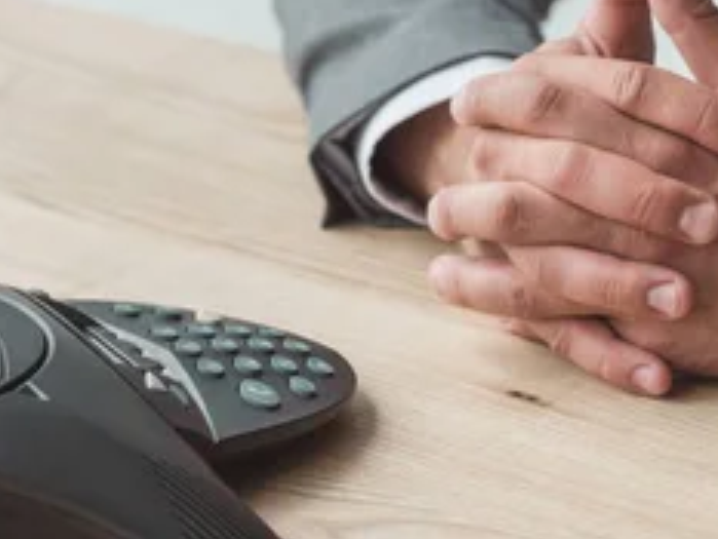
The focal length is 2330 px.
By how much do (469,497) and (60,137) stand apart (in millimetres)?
423

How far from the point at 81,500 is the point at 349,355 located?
216mm

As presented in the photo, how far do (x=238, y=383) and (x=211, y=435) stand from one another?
0.04 metres

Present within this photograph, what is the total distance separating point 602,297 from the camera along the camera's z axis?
3.28 feet

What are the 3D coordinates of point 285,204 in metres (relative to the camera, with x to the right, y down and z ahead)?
(-0.04, -0.03, 1.15)

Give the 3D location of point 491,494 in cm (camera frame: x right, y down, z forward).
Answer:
(5, 8, 88)

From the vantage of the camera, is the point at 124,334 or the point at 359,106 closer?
the point at 124,334

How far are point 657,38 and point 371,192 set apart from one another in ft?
0.51

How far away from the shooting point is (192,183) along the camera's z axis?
1166mm

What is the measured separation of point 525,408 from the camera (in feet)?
3.14

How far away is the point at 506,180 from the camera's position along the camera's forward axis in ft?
3.52

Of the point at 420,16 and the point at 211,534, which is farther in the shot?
the point at 420,16

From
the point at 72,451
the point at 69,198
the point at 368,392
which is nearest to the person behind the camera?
the point at 72,451

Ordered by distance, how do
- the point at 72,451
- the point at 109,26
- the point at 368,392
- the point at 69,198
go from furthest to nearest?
the point at 109,26 > the point at 69,198 > the point at 368,392 > the point at 72,451

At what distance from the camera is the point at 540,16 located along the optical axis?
1.41m

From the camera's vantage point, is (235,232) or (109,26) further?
(109,26)

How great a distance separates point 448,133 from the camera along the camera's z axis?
1163mm

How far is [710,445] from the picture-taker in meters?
0.92

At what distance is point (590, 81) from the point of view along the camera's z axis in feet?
3.49

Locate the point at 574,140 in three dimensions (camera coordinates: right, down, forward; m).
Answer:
(0.10, -0.06, 1.05)

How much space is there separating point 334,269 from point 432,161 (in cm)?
10

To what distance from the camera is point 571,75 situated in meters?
1.07

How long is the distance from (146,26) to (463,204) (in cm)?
37
